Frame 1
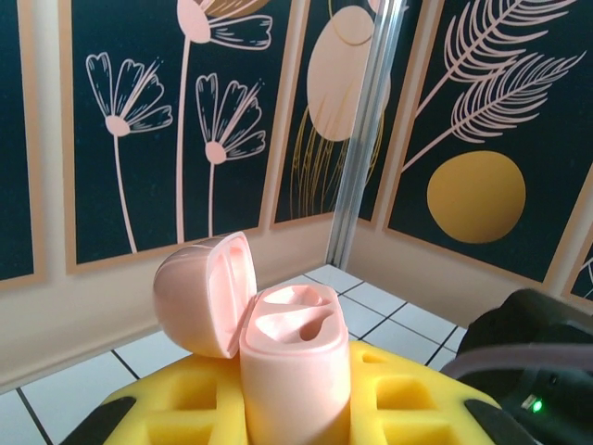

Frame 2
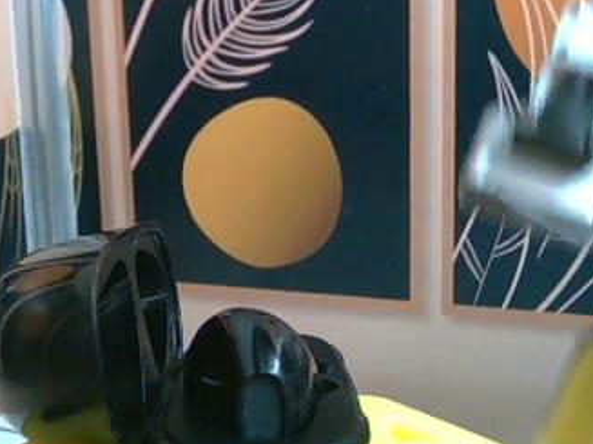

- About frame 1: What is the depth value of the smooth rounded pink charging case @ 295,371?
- About 2.3 inches.
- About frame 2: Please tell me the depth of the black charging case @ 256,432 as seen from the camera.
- Roughly 2.7 inches.
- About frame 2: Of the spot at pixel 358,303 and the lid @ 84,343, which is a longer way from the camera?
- The spot at pixel 358,303, it's more distant.
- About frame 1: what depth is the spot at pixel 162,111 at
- 17.9 inches or so.
